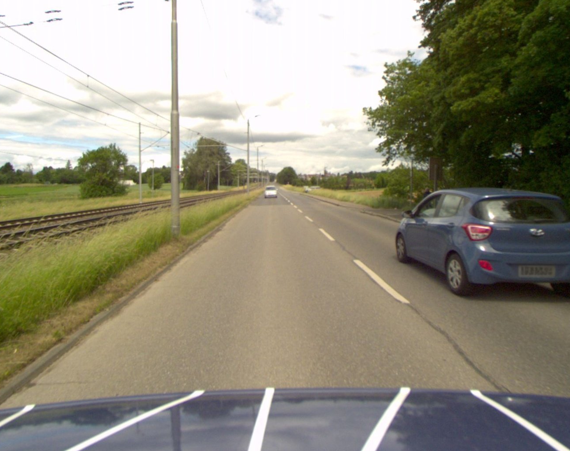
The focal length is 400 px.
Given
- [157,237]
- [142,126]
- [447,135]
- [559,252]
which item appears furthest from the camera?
[142,126]

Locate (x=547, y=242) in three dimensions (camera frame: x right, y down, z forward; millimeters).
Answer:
(2511, 148, 3981)

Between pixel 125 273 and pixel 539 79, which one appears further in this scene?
pixel 539 79

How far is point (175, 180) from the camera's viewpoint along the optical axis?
10.1 m

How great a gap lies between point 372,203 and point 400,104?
872 cm

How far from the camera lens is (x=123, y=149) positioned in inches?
2458

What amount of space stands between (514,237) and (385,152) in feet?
66.6

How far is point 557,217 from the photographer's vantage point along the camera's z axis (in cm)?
405

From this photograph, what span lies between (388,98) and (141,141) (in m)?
27.7

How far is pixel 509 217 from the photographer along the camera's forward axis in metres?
5.02

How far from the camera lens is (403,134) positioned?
2076 cm

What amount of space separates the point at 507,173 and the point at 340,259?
1496cm

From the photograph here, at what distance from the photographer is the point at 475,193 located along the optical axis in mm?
21748

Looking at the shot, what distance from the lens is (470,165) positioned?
19698 millimetres

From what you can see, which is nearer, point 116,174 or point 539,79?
point 539,79

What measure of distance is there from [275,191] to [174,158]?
4433 centimetres

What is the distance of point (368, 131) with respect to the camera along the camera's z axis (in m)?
23.9

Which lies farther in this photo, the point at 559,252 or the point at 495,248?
the point at 495,248

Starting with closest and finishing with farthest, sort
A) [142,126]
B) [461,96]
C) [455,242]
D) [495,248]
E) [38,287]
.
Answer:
[495,248] → [38,287] → [455,242] → [461,96] → [142,126]

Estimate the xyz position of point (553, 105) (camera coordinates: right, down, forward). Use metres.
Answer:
(7.39, -3.34, 11.11)

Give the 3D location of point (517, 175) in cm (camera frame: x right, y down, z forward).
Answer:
(981, -219, 1727)

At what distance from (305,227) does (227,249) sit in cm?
519

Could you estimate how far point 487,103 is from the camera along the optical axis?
37.0 ft
